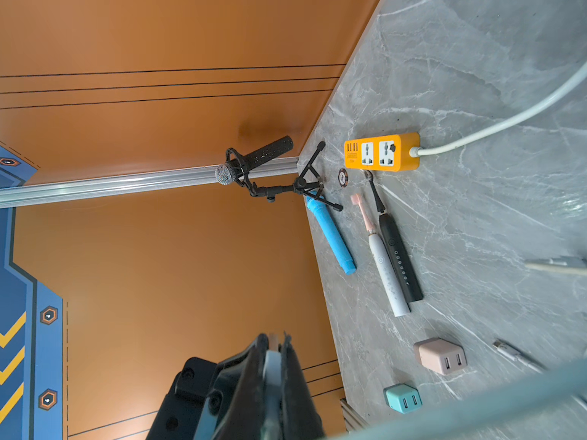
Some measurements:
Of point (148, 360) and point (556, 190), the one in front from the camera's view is point (556, 190).
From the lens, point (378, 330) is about fifty-five centimetres away.
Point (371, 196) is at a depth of fifty centimetres.
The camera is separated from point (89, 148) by sixty centimetres.
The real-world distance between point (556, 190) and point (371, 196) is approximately twenty-seven centimetres.
